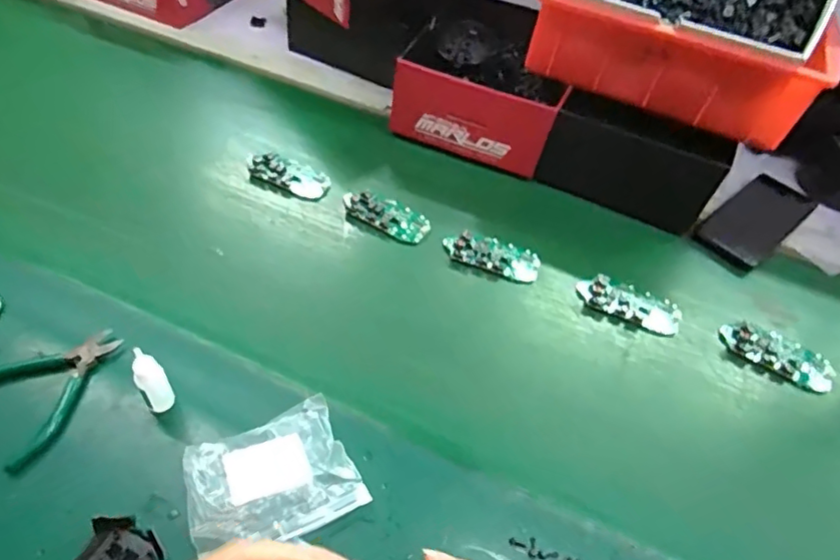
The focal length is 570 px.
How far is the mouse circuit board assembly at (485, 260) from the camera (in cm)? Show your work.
Edge pixels: (443, 239), (538, 272)
Actual span ≈ 10.5 cm
Span in pixels = √((538 − 443)² + (272 − 239)²) = 101 px
Distance = focal length × actual span / span in pixels = 570 × 10.5 / 101 = 59.3 cm
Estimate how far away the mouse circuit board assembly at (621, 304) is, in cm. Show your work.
Edge pixels: (575, 284), (678, 324)
Actual span ≈ 11.1 cm
Span in pixels = √((678 − 575)² + (324 − 284)²) = 110 px
Distance = focal length × actual span / span in pixels = 570 × 11.1 / 110 = 57.5 cm
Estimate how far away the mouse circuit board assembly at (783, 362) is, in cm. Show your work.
Edge pixels: (719, 327), (833, 381)
Actual span ≈ 12.0 cm
Span in pixels = √((833 − 719)² + (381 − 327)²) = 126 px
Distance = focal length × actual span / span in pixels = 570 × 12.0 / 126 = 54.3 cm
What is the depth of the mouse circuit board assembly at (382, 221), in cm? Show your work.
Edge pixels: (343, 195), (426, 235)
Actual span ≈ 10.1 cm
Span in pixels = √((426 − 343)² + (235 − 195)²) = 92 px
Distance = focal length × actual span / span in pixels = 570 × 10.1 / 92 = 62.6 cm
